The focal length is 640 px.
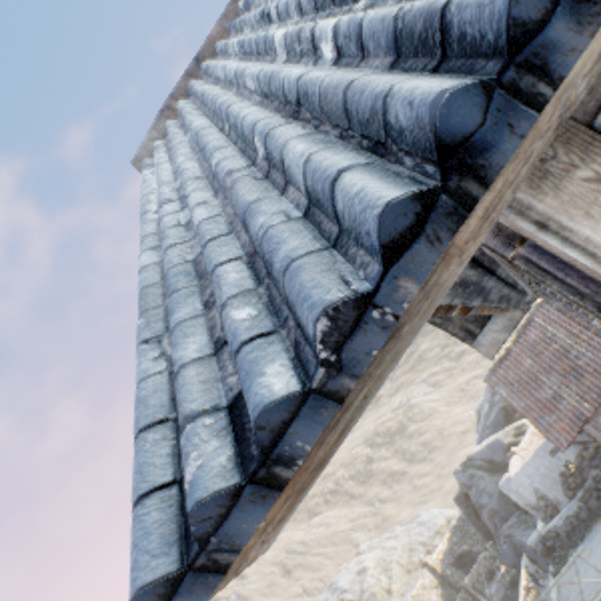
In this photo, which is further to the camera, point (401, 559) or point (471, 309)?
point (401, 559)

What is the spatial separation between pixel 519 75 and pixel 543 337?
23279 mm

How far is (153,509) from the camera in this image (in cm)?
125

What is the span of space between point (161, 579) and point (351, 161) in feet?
2.62

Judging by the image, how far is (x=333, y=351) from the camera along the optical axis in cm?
102

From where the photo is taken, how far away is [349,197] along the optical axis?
106 centimetres

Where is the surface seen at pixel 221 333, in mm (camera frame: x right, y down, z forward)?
(-197, 73, 1567)

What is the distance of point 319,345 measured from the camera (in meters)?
1.00

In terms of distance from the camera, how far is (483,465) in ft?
125

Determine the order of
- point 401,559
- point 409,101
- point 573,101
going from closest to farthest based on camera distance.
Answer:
point 409,101, point 573,101, point 401,559

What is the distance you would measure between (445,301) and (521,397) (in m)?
21.9

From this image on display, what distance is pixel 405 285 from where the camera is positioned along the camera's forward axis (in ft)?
3.36

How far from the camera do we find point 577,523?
26.2m

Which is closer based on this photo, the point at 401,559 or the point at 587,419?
the point at 587,419

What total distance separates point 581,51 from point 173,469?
3.55 ft

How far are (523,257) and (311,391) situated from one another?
0.93 m

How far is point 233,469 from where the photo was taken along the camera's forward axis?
111 centimetres

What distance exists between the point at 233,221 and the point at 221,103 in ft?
3.81

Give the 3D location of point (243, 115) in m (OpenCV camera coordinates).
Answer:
(-0.21, -0.68, 2.27)

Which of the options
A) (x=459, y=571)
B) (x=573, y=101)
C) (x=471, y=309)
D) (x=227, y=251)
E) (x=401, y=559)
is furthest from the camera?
(x=401, y=559)

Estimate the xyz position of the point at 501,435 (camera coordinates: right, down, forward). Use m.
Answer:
(11.29, 7.43, 37.78)

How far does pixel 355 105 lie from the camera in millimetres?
1341

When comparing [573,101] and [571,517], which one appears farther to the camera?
[571,517]
